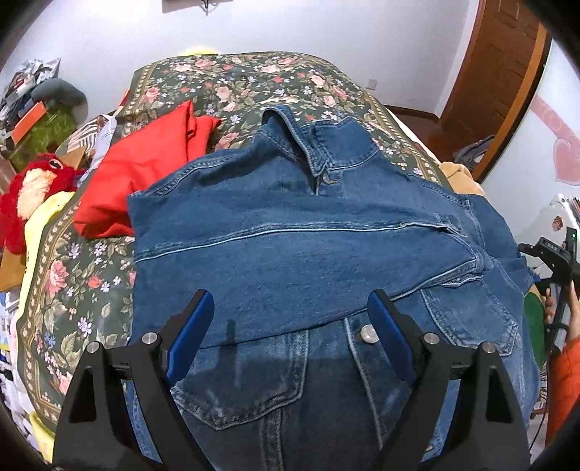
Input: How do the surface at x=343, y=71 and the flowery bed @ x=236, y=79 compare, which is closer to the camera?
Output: the flowery bed @ x=236, y=79
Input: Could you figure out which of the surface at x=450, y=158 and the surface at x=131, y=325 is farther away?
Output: the surface at x=450, y=158
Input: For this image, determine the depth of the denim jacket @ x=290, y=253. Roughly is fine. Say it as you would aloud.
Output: one hundred eighty-seven millimetres
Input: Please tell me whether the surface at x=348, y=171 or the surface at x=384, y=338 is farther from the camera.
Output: the surface at x=348, y=171
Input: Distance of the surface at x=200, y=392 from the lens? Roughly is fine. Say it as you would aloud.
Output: one hundred eleven millimetres
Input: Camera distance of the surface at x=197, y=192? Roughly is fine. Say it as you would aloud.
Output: two hundred forty-five millimetres
